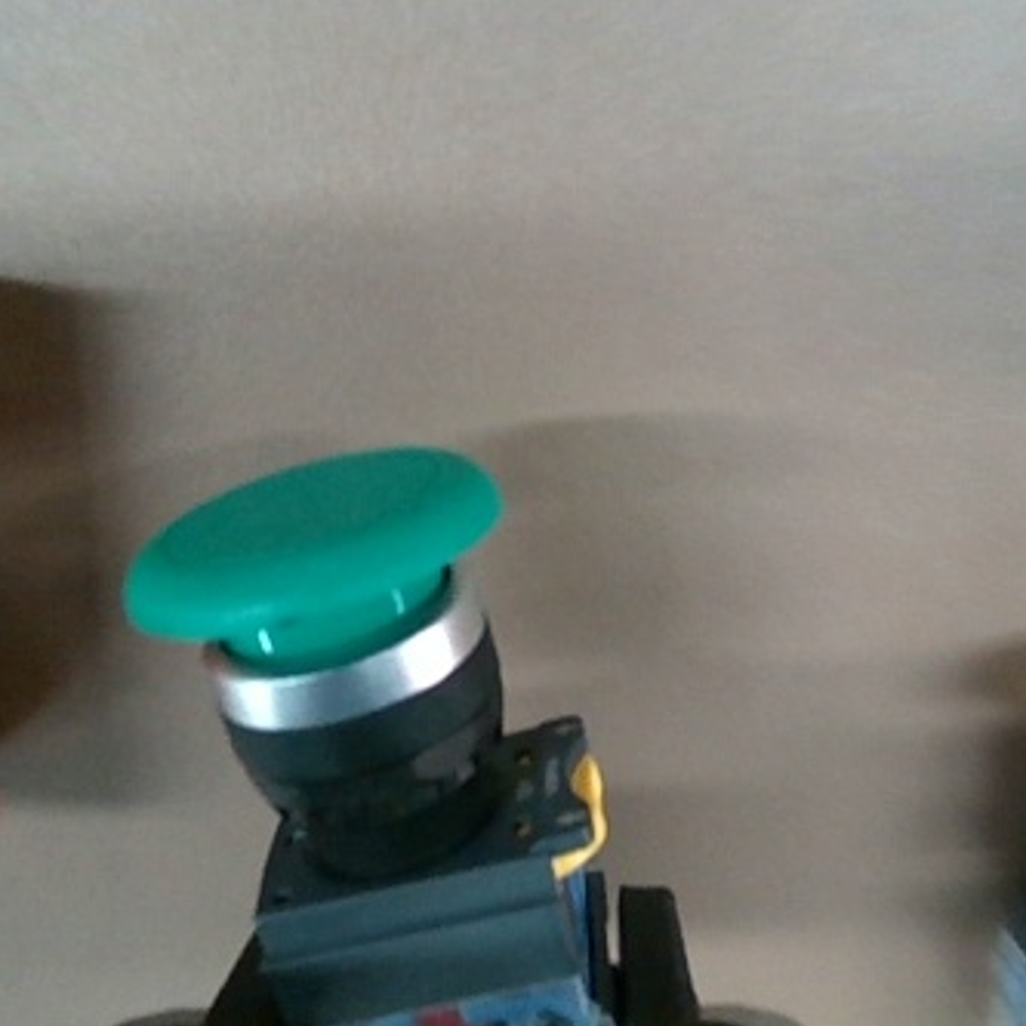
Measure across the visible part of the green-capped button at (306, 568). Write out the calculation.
Physical size: about 4.0 cm
Opposite edges: (138, 625), (501, 504)
Apparent size = sqrt((501 - 138)^2 + (625 - 504)^2) = 383 px
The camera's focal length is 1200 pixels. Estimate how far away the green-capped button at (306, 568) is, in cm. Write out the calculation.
Depth = focal length * physical size / apparent size = 1200 * 4.0 / 383 = 12.5 cm
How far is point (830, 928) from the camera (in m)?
0.189
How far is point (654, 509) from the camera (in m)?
0.167
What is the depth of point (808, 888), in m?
0.186
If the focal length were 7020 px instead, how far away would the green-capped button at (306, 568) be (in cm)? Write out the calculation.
Depth = focal length * physical size / apparent size = 7020 * 4.0 / 383 = 73.3 cm
